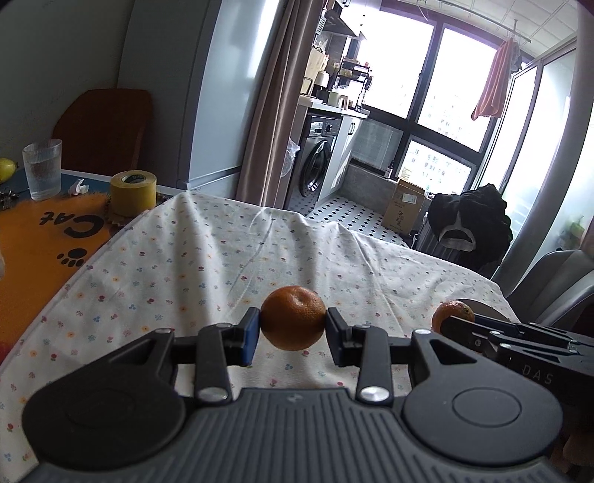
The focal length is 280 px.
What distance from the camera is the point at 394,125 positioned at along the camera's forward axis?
244.2 cm

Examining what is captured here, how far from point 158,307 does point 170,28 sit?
0.967 m

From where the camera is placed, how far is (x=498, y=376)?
0.179 ft

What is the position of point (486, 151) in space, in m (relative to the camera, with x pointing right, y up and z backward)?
(1.836, 0.927, -2.051)

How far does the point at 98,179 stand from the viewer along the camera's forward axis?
0.455 metres

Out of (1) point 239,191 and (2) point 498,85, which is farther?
(2) point 498,85

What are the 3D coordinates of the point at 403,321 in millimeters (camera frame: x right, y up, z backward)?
(144, -96, -334)

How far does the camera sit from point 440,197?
3.741 ft

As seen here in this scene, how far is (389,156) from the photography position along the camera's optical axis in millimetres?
2631

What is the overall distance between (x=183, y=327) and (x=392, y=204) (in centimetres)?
240.7

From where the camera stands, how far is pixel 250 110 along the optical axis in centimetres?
102.2

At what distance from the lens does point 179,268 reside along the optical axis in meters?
0.311

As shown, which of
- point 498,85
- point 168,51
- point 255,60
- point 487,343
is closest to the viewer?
point 487,343

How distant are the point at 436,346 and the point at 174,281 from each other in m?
0.280

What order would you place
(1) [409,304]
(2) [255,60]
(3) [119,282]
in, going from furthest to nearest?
(2) [255,60], (1) [409,304], (3) [119,282]

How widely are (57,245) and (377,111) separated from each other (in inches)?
112.06

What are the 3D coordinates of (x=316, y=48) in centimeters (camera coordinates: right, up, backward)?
(13.2, 116.7, -131.0)

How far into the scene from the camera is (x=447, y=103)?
2.097 meters

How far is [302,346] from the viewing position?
147 millimetres

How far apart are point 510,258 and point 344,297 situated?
1.221 metres

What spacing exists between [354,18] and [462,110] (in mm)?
1331

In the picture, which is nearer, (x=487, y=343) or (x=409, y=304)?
(x=487, y=343)
